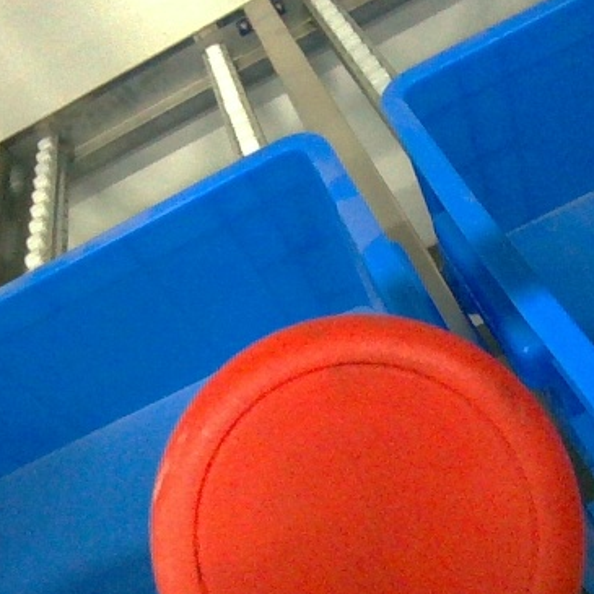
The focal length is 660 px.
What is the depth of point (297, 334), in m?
0.064
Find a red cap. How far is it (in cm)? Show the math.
Pixel: (368, 518)
Endpoints: (152, 518), (581, 518)
Size in the image = 581 - 152 = 429 px
Actual size: about 4.1 cm
Distance from the camera = focal length * actual size / size in the image = 660 * 4.1 / 429 = 6.3 cm
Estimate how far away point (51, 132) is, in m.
0.989
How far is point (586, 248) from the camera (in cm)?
46.7
